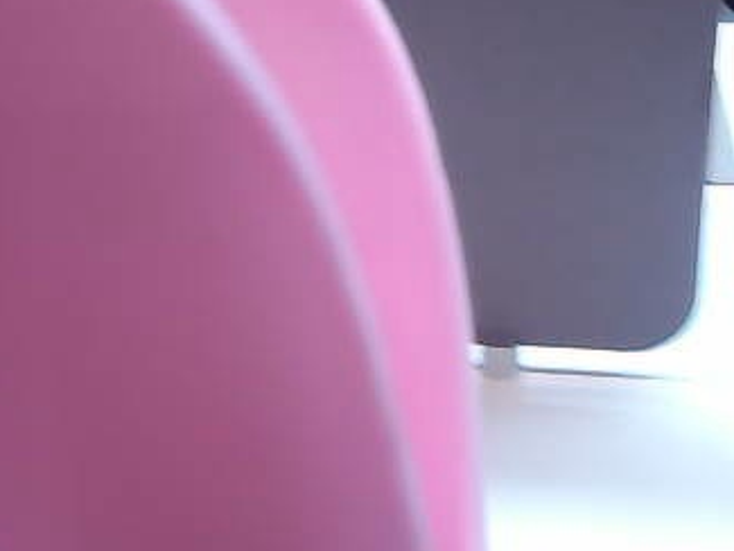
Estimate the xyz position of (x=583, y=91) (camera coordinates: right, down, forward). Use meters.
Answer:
(0.100, -0.085, 0.465)

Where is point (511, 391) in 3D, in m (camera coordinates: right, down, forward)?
(0.078, 0.063, 0.550)

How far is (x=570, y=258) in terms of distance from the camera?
1.681ft

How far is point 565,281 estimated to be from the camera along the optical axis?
520 mm

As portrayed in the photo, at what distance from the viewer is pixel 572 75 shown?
0.46m

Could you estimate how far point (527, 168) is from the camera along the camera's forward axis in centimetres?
49.1

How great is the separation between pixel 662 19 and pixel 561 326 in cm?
16.9

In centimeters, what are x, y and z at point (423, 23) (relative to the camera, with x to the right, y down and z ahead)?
(2.6, -11.5, 46.4)

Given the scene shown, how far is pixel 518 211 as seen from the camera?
0.50 m

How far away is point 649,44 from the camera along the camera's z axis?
44.9 cm

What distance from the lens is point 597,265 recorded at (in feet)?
1.68

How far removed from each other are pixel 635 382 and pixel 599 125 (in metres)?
0.15

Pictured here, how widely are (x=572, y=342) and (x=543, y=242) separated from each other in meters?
0.06

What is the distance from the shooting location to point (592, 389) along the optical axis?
0.54 m

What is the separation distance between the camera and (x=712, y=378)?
0.55 metres
